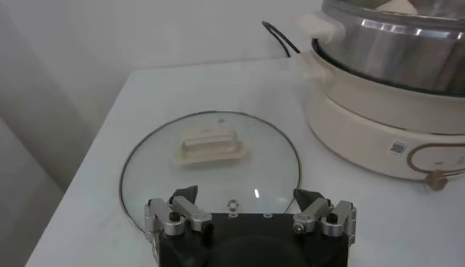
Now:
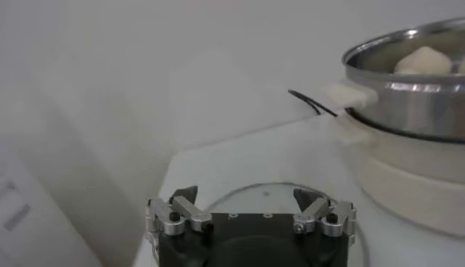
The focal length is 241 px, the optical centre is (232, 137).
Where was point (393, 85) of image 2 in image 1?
[363, 23]
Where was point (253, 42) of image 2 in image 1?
out of view
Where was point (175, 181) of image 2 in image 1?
[128, 100]
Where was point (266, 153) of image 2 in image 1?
[227, 85]
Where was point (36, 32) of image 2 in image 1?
out of view
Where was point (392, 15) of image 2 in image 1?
out of view
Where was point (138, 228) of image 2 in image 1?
[86, 145]
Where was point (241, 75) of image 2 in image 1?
out of view
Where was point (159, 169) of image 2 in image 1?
[112, 86]
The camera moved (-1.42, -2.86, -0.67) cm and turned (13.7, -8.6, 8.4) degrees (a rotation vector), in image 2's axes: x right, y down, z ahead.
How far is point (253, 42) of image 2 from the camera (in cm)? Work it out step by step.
Match in image 1: out of view, so can't triangulate
Estimated depth ≈ 59.0 cm
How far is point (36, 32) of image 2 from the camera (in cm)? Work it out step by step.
Match in image 1: out of view, so can't triangulate
Estimated depth ≈ 53.8 cm
